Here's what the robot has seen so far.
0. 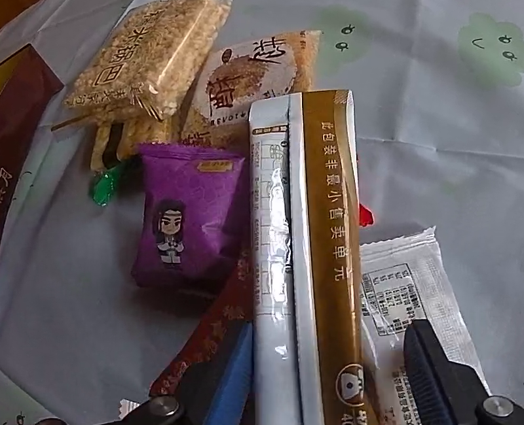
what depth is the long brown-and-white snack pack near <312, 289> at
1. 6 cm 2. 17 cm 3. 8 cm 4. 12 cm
4
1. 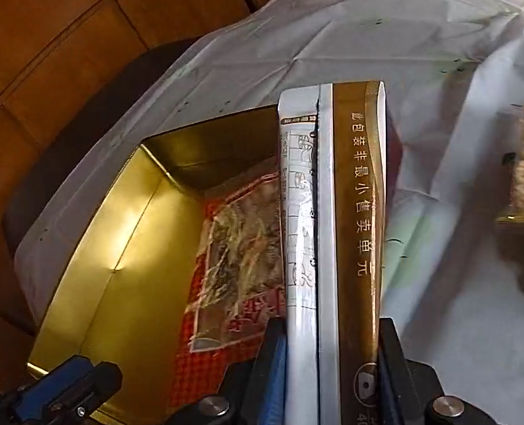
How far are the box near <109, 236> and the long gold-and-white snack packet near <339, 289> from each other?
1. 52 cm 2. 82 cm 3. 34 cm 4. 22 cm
3
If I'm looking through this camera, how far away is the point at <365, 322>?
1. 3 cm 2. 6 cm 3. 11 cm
3
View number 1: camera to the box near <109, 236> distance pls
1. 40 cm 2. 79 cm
1
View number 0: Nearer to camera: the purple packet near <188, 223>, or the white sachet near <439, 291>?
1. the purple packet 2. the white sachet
2
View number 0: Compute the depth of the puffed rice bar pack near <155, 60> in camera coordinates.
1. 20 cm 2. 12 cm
1
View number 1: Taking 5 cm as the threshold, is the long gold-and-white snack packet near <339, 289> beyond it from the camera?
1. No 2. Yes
2
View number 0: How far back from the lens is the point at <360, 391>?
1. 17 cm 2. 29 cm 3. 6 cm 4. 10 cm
4
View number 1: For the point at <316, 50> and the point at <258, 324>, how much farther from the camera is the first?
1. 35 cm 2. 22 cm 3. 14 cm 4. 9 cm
2
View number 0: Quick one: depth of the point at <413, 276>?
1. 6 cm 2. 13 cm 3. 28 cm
2
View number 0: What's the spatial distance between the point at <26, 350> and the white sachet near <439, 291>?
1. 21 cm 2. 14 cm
1
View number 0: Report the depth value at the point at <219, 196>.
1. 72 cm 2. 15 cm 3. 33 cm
2
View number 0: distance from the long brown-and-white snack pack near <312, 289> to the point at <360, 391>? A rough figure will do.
3 cm
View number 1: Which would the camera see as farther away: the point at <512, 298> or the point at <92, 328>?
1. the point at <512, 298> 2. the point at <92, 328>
2
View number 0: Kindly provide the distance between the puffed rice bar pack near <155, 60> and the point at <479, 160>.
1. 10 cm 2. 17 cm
2
